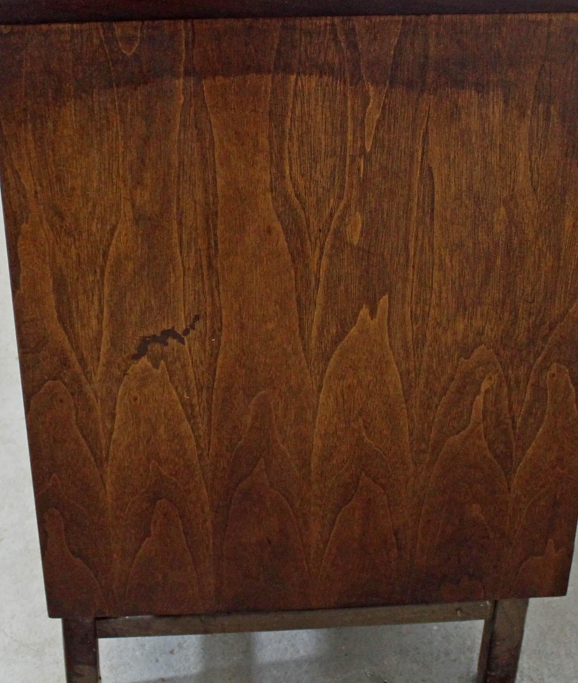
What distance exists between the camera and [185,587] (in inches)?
42.8

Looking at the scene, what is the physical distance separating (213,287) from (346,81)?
0.70 feet

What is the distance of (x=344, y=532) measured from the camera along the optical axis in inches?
41.8

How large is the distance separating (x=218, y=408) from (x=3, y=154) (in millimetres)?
302

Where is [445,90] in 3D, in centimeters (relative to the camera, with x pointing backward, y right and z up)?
(-84, 13, 21)

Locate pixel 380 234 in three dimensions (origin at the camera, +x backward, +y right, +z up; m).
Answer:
(-0.90, 0.08, 0.09)

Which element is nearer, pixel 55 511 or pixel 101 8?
pixel 101 8

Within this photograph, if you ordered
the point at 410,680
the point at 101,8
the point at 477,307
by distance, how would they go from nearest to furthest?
1. the point at 101,8
2. the point at 477,307
3. the point at 410,680

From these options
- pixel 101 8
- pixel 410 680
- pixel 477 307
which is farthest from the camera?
pixel 410 680

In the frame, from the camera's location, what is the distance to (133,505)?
3.38ft

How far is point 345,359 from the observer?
3.16 feet

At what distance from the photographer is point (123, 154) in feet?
2.81

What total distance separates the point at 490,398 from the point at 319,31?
385 millimetres

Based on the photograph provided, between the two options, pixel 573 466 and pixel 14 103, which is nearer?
pixel 14 103

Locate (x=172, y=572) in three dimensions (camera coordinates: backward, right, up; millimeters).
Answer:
(-1077, -120, -239)

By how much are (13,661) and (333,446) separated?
539 mm

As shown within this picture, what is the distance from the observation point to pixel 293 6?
80 centimetres

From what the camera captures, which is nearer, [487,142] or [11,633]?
[487,142]

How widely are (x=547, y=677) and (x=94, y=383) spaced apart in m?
0.68

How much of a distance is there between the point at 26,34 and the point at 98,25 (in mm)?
56

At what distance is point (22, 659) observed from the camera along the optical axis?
1271mm

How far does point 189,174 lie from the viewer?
87 cm

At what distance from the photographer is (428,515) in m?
1.06
